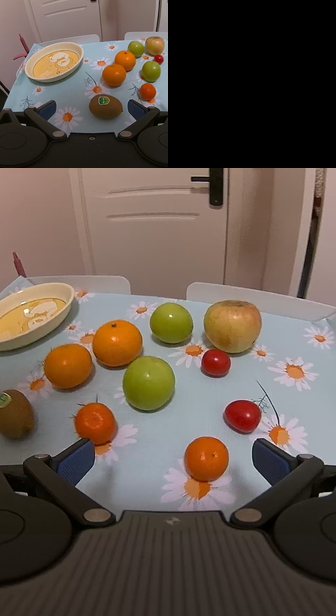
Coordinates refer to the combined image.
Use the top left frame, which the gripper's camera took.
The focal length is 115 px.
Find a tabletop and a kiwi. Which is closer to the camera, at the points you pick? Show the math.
Tabletop: at (69, 91), depth: about 28.5 cm
Kiwi: at (105, 108), depth: about 20.3 cm
Depths: 20.3 < 28.5
Closer to the camera: kiwi
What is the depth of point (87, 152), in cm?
4.7
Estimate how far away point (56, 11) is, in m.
1.095
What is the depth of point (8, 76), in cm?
76.5
